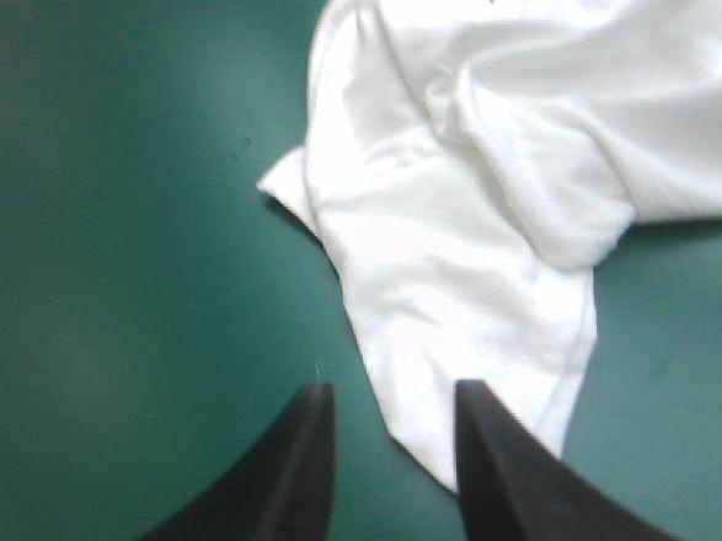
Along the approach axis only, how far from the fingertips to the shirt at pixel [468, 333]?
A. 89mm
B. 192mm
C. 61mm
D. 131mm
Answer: D. 131mm
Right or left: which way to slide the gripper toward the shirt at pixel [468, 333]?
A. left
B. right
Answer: B. right
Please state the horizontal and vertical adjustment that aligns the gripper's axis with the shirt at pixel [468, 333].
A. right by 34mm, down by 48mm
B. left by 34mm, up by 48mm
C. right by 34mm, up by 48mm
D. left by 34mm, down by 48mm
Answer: A. right by 34mm, down by 48mm
